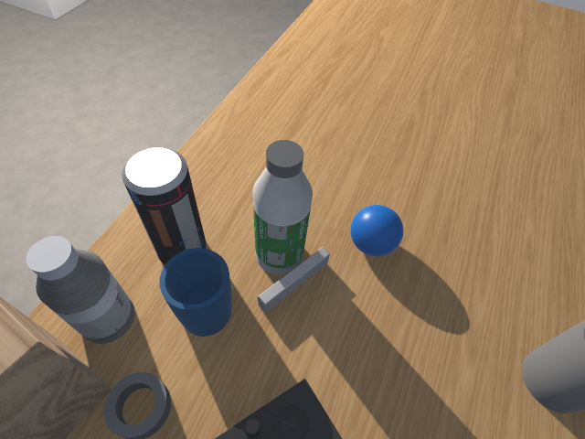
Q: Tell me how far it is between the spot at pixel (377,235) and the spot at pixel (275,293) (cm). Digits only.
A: 12
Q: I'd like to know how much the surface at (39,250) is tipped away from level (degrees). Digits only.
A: 0
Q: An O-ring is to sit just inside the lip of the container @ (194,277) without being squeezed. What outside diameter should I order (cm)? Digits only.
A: 5
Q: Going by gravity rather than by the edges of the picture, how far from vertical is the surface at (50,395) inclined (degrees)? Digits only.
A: 0
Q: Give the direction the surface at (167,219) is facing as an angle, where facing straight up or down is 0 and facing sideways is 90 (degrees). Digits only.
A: 90
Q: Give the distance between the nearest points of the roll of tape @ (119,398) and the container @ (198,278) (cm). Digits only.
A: 5
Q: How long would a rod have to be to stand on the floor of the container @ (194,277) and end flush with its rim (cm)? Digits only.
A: 7
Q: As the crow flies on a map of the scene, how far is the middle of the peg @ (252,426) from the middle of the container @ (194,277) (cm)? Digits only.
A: 12
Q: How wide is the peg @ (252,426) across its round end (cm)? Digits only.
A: 1
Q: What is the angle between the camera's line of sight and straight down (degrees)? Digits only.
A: 35
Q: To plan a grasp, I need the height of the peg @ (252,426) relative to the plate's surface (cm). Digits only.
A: 3
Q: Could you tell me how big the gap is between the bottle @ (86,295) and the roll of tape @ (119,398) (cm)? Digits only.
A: 4
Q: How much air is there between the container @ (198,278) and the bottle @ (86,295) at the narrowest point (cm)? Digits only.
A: 4
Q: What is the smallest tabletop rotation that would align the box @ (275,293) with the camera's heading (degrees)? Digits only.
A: 44
